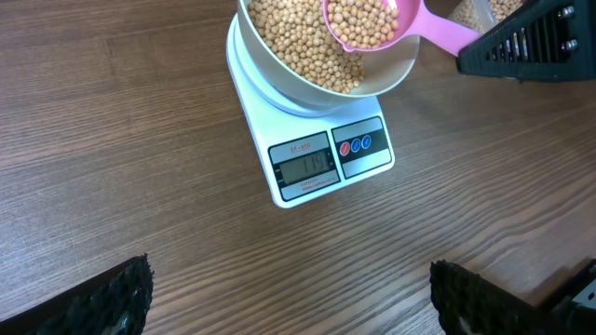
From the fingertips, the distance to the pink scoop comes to 20.9 cm.
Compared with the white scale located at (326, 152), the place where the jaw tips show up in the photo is lower.
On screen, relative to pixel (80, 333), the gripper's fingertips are higher.
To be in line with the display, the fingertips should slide 1.0 cm right.
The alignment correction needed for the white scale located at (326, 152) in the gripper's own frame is 2.8 cm right and 4.9 cm down.
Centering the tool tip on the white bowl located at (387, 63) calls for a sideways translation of 8.4 cm right.
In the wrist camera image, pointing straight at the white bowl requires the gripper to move up.
